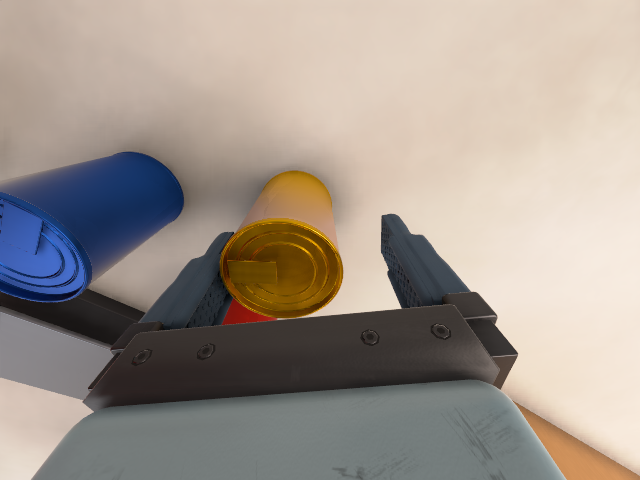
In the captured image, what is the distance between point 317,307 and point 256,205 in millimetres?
67

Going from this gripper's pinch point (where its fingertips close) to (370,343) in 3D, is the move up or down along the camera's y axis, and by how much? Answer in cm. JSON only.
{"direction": "down", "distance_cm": 2.5}

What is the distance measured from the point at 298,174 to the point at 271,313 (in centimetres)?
10.2

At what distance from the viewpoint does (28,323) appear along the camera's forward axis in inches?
7.94

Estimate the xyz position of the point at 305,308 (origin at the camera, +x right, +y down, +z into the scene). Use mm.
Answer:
(-8, 39, 131)

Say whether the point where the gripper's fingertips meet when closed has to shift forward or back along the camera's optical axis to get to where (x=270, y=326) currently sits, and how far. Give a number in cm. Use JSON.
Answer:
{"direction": "back", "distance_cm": 8.8}

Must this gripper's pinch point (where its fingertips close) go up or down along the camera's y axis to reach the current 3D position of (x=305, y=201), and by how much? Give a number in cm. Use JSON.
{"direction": "up", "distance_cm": 2.3}

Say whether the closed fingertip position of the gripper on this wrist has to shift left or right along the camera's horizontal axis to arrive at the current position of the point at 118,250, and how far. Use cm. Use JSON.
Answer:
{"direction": "left", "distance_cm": 10.8}

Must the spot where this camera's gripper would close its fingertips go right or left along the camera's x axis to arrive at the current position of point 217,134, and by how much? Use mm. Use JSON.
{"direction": "left", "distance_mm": 68}

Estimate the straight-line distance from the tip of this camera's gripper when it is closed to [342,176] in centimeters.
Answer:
6.6

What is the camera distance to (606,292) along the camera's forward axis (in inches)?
9.95

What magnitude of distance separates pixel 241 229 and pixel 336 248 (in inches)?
1.74

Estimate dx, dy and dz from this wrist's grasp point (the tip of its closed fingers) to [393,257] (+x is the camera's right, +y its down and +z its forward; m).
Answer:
(0.047, 0.008, -0.030)

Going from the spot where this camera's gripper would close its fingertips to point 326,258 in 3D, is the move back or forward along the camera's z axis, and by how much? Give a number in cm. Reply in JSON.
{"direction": "back", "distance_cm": 4.0}

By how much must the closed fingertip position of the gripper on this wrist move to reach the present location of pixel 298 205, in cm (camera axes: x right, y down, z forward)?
(-0.4, -1.9, -3.4)

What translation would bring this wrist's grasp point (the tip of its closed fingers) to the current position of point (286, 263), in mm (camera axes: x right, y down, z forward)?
(-10, 11, -38)

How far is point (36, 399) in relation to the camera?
343 millimetres

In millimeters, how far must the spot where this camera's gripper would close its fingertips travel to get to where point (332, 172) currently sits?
65

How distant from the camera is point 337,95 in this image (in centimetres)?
15.7

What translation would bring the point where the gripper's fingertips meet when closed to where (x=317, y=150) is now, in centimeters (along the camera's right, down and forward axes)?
(0.5, -6.9, 2.1)
